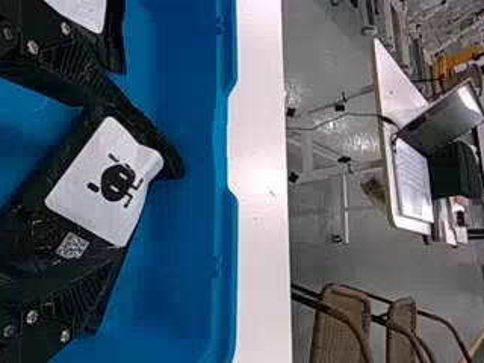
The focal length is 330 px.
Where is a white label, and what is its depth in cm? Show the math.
Location: (96, 197)
Opposite edges: (83, 226), (132, 138)
Span in pixels = sqrt((132 - 83)^2 + (226 - 138)^2) = 101 px
True span: about 6.3 cm
Depth = focal length * true span / span in pixels = 330 * 6.3 / 101 = 20.6 cm
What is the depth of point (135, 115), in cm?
20.6
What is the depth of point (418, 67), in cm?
451.5
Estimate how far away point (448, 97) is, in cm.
91.6
